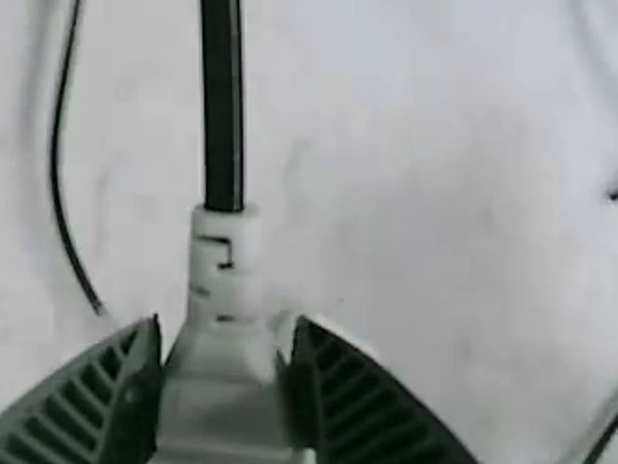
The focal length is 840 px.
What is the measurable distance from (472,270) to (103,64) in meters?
0.146

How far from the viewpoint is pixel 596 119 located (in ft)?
1.030

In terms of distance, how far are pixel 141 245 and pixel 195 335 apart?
0.157m

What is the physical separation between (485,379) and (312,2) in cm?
14.5

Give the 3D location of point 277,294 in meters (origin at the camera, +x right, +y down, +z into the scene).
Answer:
(-0.011, 0.021, 0.285)

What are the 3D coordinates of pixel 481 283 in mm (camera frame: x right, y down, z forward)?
(60, 18, 303)

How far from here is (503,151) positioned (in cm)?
30.5

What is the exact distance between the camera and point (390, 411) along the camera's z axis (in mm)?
111

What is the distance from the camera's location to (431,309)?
29.9 centimetres

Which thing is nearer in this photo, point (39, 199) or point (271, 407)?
point (271, 407)

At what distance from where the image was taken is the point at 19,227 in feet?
0.867

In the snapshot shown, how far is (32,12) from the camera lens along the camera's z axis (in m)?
0.265

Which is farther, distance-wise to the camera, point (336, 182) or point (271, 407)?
point (336, 182)

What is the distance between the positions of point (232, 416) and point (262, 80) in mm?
181

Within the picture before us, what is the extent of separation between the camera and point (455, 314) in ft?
0.988

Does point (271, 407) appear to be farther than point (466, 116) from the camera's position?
No

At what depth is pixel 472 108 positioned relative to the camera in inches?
11.90
